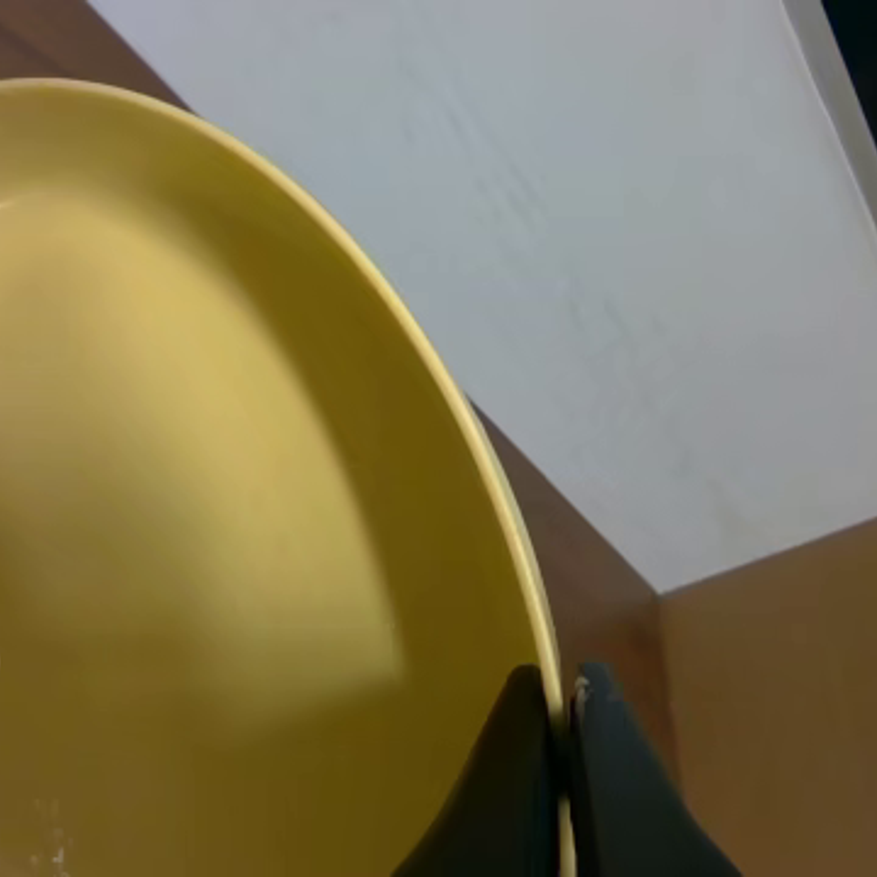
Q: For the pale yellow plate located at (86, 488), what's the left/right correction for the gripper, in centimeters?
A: Left 7.7cm
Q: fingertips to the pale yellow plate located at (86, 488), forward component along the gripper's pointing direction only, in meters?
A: About 0.045m
